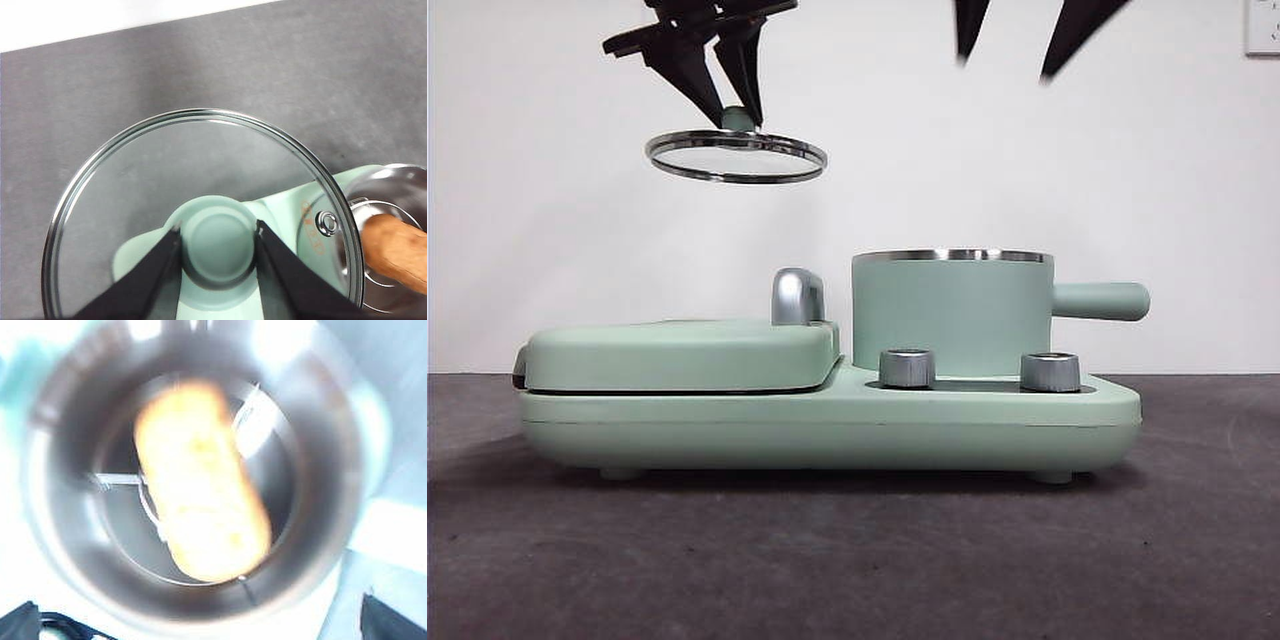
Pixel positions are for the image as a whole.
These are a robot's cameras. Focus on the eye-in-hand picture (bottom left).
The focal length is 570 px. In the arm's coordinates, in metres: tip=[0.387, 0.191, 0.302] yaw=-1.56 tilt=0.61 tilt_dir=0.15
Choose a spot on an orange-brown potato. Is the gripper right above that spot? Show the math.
Orange-brown potato: pixel (201, 480)
Where the gripper would land: (226, 616)
Error right in the image ≈ -0.010 m
Error up in the image ≈ 0.058 m
Image right, in the arm's axes = (cos(yaw), sin(yaw)) = (cos(-1.56), sin(-1.56)) = (0.011, -1.000)
Image up, in the arm's axes = (-sin(yaw), cos(yaw)) = (1.000, 0.011)
Move = error right × image right + error up × image up = -0.010 × (0.011, -1.000) + 0.058 × (1.000, 0.011) = (0.058, 0.011) m
Goal = tip + move = (0.387, 0.191) + (0.058, 0.011) = (0.445, 0.202) m
Distance to move = √(0.058² + 0.011²) = 0.059 m
Lined up (within 0.02 m)? 0.059 ≥ 0.02, so no
